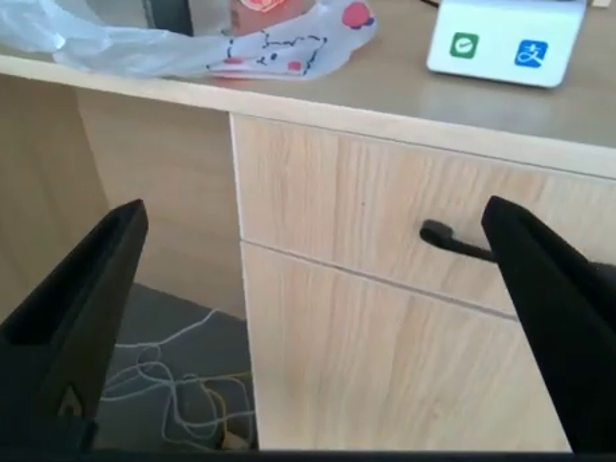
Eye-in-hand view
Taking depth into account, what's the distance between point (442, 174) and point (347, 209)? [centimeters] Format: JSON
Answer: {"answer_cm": 8.1}
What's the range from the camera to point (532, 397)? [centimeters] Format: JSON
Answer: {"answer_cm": 42.8}
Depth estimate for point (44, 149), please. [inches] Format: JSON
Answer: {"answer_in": 41.1}
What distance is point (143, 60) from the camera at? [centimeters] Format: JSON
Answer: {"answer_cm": 27.6}
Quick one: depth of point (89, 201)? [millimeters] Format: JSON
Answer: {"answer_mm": 1212}
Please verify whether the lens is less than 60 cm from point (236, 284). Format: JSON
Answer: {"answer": false}
